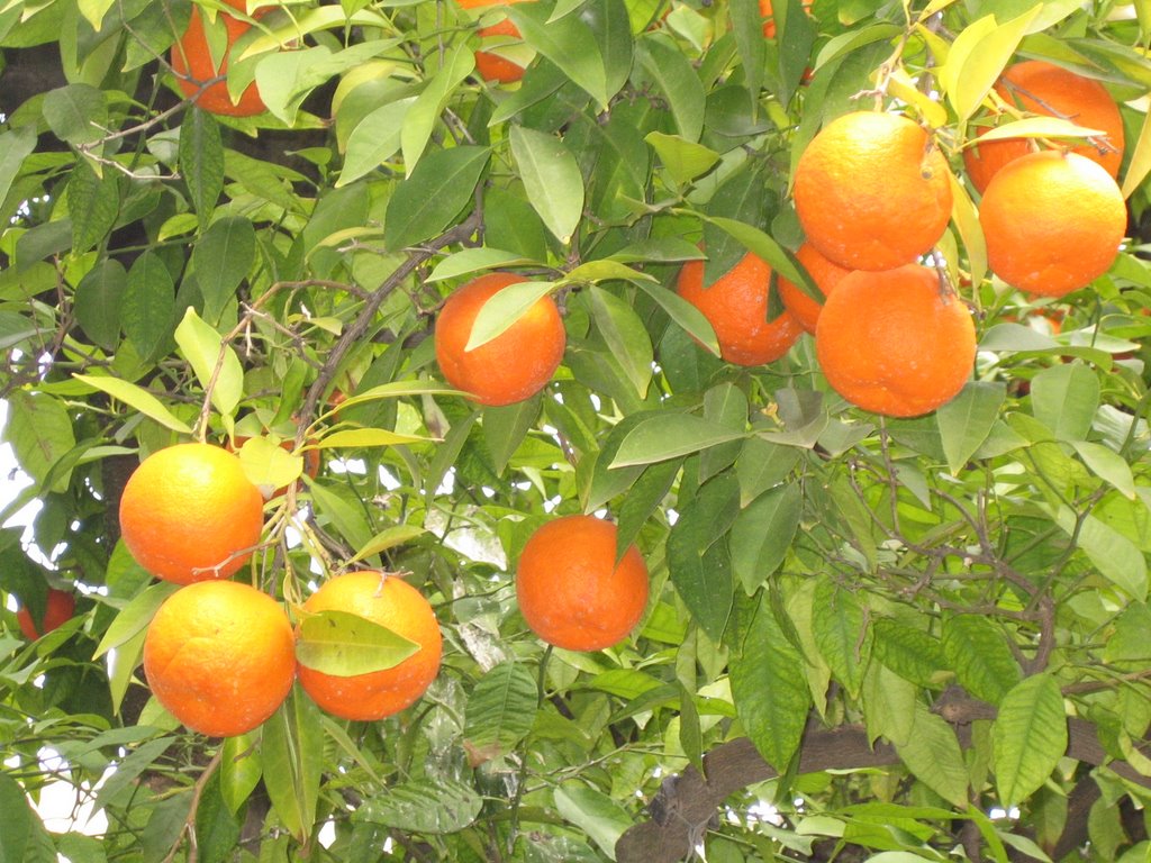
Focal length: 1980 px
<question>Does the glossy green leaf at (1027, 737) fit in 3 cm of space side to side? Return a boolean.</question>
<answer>false</answer>
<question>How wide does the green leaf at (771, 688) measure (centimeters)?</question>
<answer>I'd put it at 4.3 cm.</answer>
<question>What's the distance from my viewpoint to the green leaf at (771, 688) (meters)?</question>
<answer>Approximately 1.140 m.</answer>
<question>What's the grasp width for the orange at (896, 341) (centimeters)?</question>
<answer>About 7.2 cm, judging by the image.</answer>
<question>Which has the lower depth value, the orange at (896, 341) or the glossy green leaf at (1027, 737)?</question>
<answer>The orange, I think.</answer>
